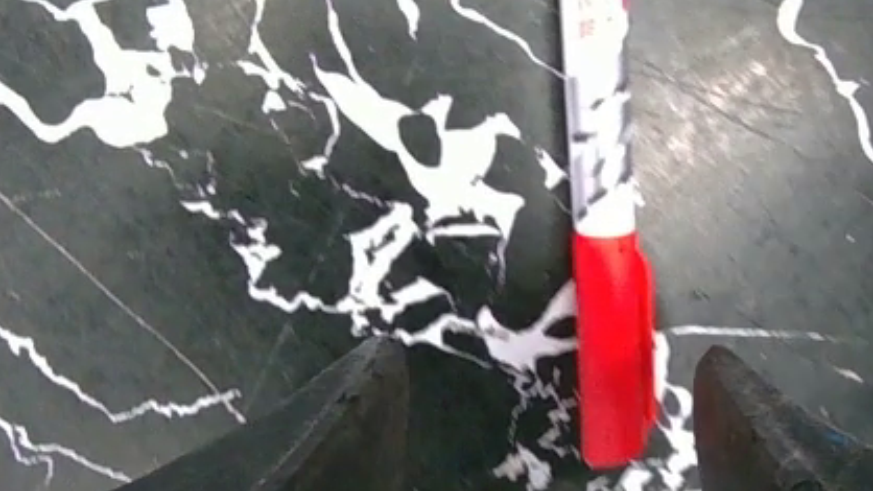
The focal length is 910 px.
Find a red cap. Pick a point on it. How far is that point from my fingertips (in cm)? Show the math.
Where the fingertips would meet: at (545, 361), depth ≈ 14.9 cm
Red cap: at (617, 308), depth ≈ 15.5 cm
Forward = object depth - fingertip depth = 15.5 - 14.9 = 0.6 cm
Right of the fingertips ≈ 1.2 cm
Down from the fingertips ≈ -0.8 cm
Distance = sqrt(forward^2 + right^2 + down^2) = sqrt(0.6^2 + 1.2^2 + (-0.8)^2) = 1.6 cm
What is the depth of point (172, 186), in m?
0.143
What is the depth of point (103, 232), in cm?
14.3
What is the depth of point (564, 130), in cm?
15.3
